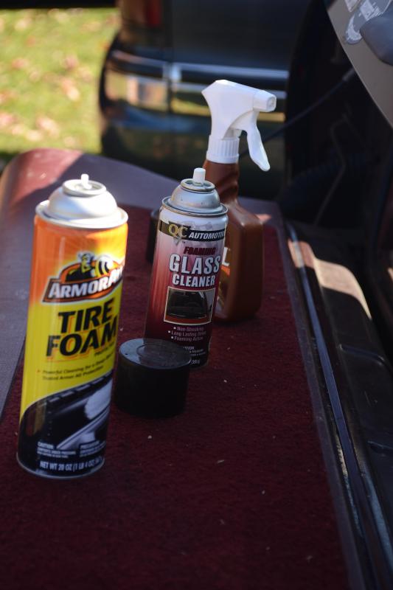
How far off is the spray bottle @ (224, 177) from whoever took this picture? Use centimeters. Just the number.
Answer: 116.3
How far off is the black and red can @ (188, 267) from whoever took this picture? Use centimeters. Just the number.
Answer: 104.5
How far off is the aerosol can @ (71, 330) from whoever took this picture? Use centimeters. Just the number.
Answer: 87.5
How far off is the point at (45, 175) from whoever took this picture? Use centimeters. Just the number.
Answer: 151.5
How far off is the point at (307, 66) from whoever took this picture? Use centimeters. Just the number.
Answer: 166.3
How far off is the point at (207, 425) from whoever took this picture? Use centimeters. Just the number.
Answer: 101.9
